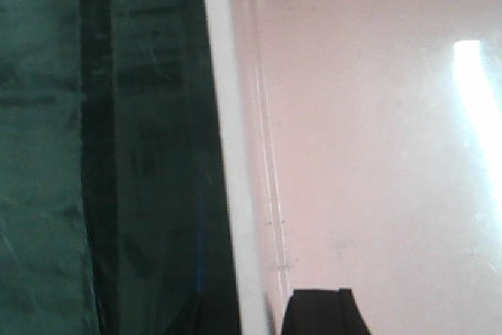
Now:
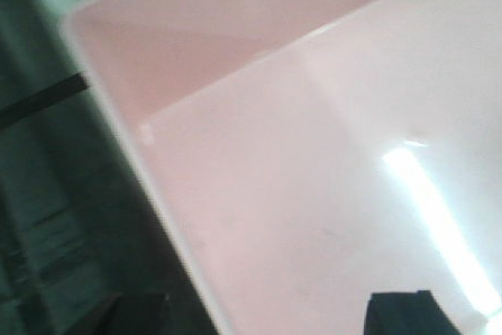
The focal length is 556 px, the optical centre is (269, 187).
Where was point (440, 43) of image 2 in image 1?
out of view
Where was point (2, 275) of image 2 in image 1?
[78, 58]
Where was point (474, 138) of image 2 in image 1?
out of view
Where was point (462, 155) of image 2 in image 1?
out of view
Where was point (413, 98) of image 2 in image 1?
out of view
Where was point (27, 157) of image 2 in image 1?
out of view
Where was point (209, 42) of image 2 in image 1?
out of view
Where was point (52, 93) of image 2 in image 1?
out of view
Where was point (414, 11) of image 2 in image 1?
out of view
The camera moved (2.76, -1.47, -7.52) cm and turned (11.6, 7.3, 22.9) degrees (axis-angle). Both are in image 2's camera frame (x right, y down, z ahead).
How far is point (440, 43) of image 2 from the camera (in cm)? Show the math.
Match in image 1: out of view, so can't triangulate
Depth by eye: about 36.3 cm
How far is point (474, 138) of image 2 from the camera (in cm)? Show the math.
Match in image 1: out of view, so can't triangulate
Depth by eye: about 33.4 cm
